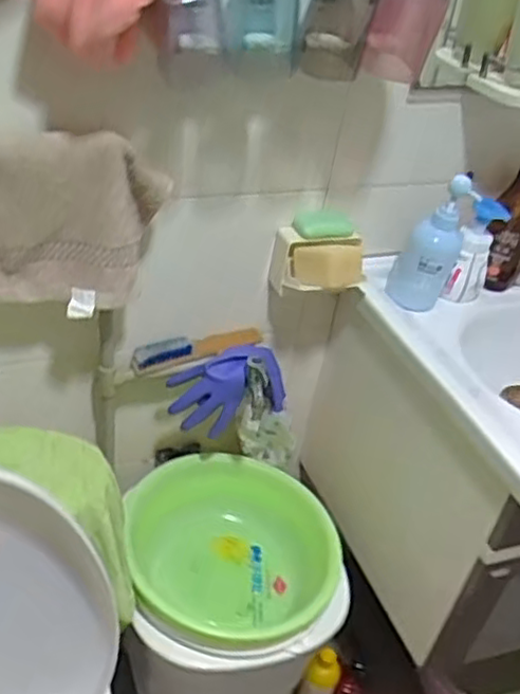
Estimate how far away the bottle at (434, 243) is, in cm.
107.2
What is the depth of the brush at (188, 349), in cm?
113.8
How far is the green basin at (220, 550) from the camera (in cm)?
116.4
